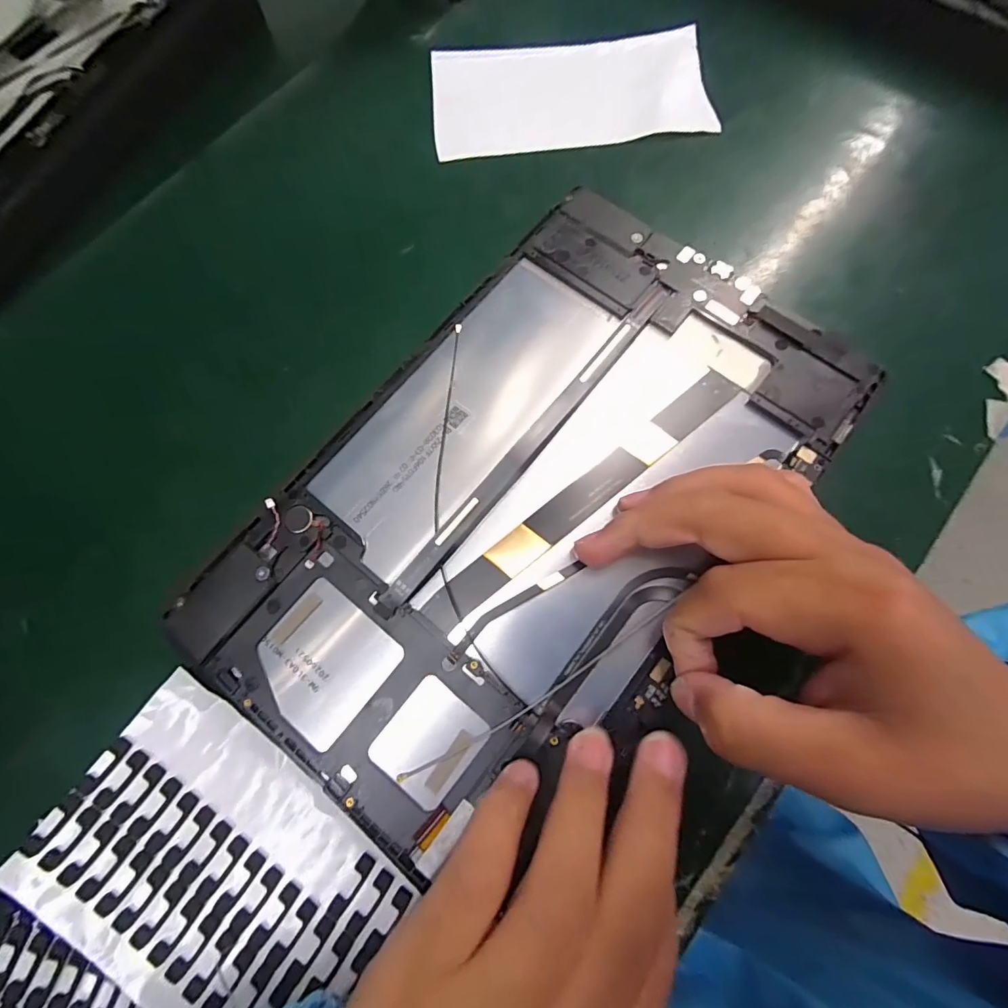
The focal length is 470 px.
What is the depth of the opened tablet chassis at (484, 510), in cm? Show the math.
Edge pixels: (762, 297), (312, 775)
True size ≈ 23.9 cm
Size in pixels = √((762 - 312)² + (775 - 297)²) = 656 px
Depth = focal length × true size / size in pixels = 470 × 23.9 / 656 = 17.1 cm
